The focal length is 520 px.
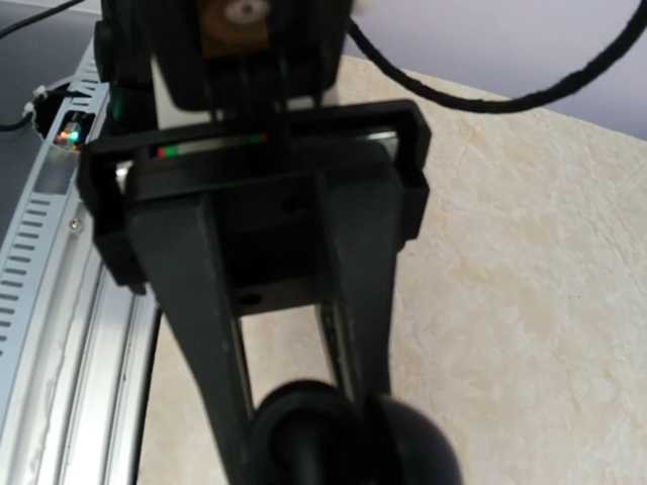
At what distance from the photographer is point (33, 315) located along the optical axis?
34.2cm

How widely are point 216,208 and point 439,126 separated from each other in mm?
492

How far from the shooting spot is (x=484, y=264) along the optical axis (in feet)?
1.576

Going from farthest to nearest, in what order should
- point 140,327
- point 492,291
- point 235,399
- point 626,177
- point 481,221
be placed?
point 626,177
point 481,221
point 492,291
point 140,327
point 235,399

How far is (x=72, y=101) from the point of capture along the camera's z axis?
0.460 metres

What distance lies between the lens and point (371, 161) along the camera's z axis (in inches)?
5.00

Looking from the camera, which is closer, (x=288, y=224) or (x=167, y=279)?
(x=167, y=279)

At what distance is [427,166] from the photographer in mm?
530

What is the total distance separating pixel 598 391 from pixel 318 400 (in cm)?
44.2

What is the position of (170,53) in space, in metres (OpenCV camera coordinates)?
(-0.025, -0.032, 0.082)

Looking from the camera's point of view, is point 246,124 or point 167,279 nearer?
point 167,279

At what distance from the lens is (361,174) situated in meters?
0.124

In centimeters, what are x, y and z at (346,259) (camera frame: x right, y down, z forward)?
(0.6, 0.4, 11.6)

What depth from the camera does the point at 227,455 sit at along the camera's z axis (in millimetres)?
105

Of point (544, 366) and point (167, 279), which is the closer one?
point (167, 279)

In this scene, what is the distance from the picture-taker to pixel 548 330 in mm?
457

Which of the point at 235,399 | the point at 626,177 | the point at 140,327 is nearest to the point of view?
the point at 235,399

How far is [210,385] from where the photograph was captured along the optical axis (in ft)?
0.355

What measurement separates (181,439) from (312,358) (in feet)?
0.373

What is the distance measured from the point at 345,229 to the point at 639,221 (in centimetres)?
61.7

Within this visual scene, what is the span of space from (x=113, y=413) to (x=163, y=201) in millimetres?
261

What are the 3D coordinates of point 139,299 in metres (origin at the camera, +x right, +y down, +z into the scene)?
(-0.134, 0.042, 0.373)
